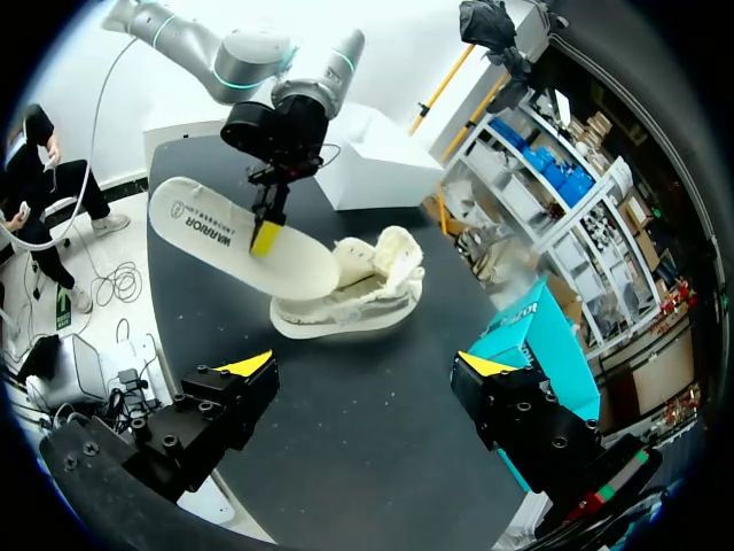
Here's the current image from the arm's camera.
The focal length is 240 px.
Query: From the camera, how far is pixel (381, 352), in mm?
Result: Its depth is about 367 mm.
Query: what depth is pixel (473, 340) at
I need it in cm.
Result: It's roughly 47.8 cm from the lens.
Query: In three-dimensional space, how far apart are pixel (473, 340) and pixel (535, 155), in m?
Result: roughly 2.001 m
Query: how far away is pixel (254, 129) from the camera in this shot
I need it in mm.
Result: Approximately 186 mm.
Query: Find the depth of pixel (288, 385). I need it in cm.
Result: I'd estimate 27.7 cm.
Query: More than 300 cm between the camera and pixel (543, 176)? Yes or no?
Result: no
